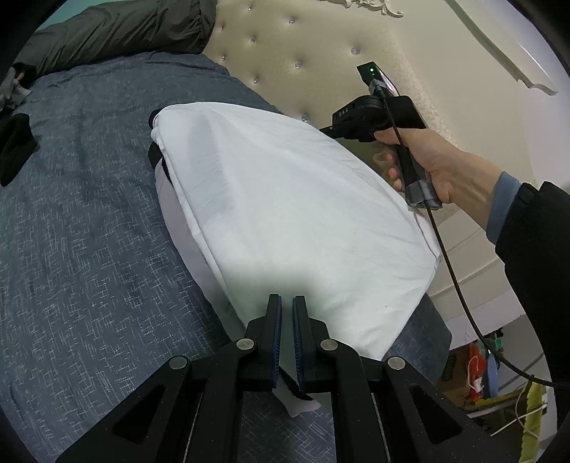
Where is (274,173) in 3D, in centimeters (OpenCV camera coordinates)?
(-0.9, -6.3, 18.9)

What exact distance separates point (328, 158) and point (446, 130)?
0.218 m

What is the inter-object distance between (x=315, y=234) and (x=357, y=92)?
340mm

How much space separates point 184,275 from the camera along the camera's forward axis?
0.656 feet

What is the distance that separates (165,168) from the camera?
209 mm

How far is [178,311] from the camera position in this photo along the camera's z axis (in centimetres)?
18.0

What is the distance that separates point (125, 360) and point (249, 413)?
4.78 inches

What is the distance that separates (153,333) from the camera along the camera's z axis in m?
0.161

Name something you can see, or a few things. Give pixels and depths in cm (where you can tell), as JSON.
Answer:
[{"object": "white garment", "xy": [285, 213], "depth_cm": 16.7}, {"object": "tufted cream headboard", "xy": [303, 42]}, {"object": "olive duvet", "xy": [117, 32]}, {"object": "blue-grey bedspread", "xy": [88, 249]}]

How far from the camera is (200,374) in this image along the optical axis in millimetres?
63

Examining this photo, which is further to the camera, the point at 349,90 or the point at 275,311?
the point at 349,90

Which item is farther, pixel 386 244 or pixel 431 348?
pixel 431 348

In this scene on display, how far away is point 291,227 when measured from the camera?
0.161 m

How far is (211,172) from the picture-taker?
168 mm

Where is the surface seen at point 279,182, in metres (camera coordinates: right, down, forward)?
(-0.004, -0.054, 0.184)

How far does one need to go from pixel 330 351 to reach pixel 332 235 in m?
0.109

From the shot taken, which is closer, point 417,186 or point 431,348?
point 417,186

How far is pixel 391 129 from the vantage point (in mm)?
210
